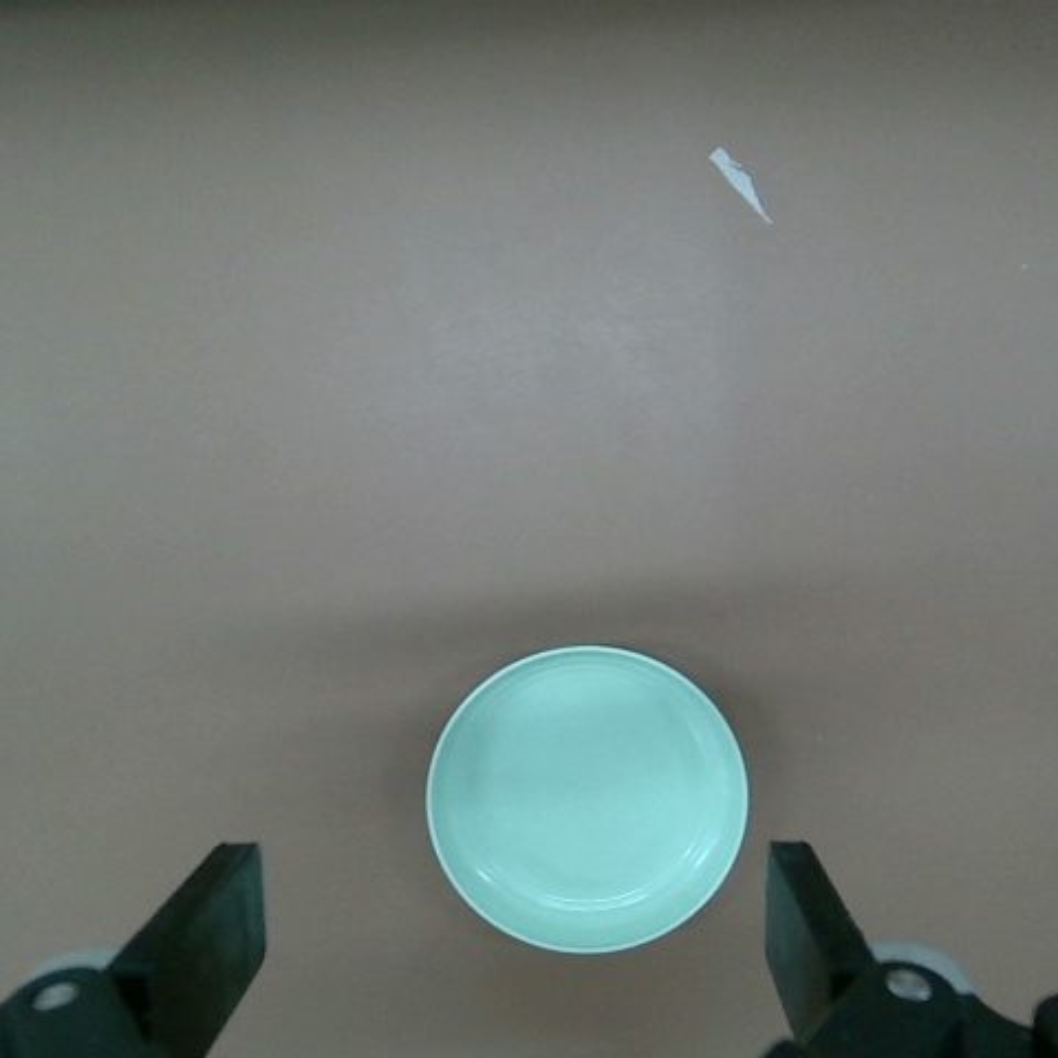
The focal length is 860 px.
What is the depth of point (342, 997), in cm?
56.1
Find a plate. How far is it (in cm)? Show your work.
Location: (587, 781)
Edges: (476, 910), (697, 689)
Span in pixels = √((697 − 476)² + (910 − 689)²) = 313 px
Actual span ≈ 19.5 cm
Depth = focal length × actual span / span in pixels = 860 × 19.5 / 313 = 53.6 cm
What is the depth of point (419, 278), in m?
0.51
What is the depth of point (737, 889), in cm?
55.7
